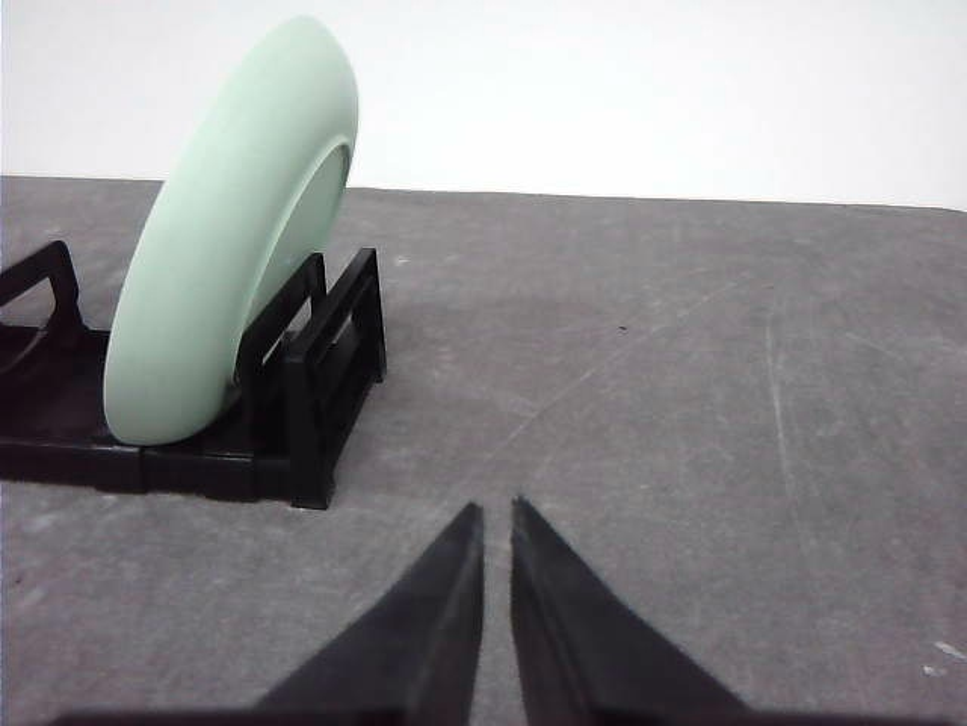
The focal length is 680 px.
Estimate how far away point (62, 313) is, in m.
0.386
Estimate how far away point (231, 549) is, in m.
0.283
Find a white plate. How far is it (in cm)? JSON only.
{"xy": [247, 204], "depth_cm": 23.1}
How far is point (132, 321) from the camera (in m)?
0.223
